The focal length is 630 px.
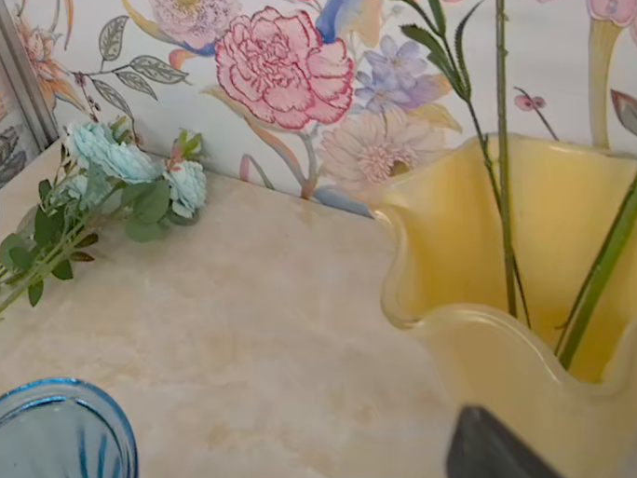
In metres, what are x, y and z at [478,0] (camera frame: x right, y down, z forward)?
(0.114, -0.165, 0.482)

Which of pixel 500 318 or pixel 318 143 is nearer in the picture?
pixel 500 318

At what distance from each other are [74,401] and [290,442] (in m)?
0.25

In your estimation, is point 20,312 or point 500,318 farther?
point 20,312

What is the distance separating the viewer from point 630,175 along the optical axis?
358 mm

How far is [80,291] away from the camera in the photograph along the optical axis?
25.93 inches

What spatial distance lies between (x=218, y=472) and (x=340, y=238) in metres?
0.24

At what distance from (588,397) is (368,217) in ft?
1.34

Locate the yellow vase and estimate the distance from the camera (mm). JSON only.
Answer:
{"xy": [486, 336], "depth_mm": 303}

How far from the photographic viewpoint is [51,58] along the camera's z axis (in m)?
0.78

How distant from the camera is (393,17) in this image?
0.52 m

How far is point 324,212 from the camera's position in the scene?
0.69m

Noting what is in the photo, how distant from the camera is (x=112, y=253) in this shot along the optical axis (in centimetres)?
69.1

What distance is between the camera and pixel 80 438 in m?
0.30

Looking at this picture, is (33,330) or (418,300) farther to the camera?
(33,330)

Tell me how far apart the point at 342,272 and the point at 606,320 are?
28.4 centimetres

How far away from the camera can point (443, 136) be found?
577 millimetres

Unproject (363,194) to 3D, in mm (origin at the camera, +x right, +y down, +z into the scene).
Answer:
(39, -45, 665)
